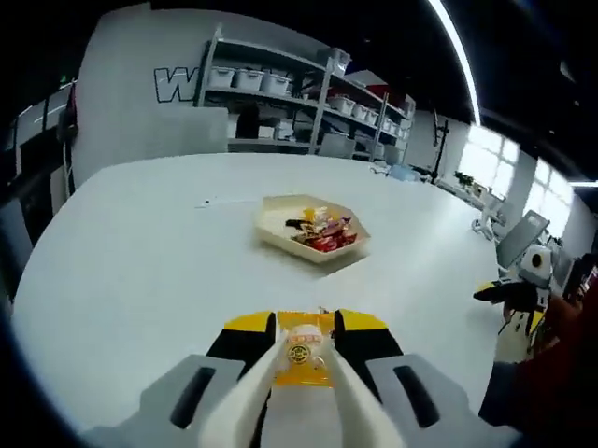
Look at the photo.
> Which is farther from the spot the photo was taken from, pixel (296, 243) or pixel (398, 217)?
pixel (398, 217)
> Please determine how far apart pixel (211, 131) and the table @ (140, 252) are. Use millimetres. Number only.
879
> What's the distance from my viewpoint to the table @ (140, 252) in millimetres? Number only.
225
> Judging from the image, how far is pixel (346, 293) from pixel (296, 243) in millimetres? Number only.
97
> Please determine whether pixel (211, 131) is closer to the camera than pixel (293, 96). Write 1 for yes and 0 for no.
1
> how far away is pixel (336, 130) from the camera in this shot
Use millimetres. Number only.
3229
